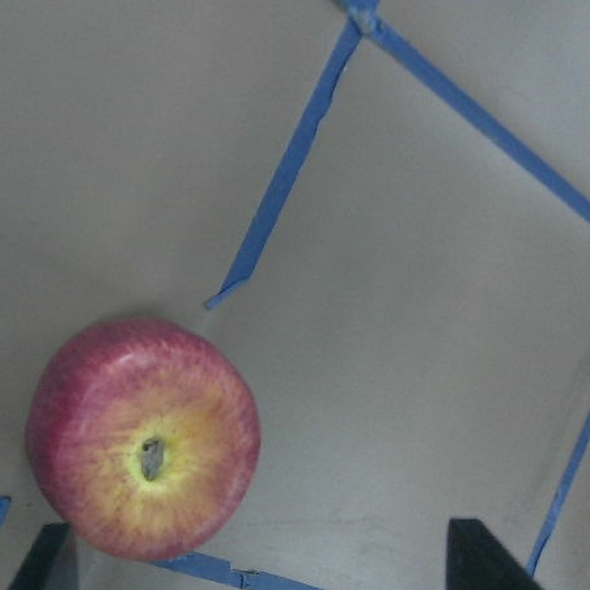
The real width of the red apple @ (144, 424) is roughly 8.8 centimetres.
